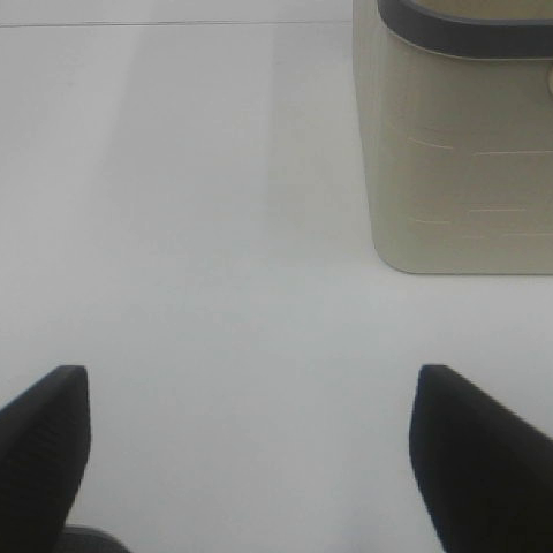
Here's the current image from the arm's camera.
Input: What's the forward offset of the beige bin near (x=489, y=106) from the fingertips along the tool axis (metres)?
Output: That'd be 0.216 metres.
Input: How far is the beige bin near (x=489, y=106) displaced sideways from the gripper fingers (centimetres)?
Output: Around 13.2 centimetres to the right.
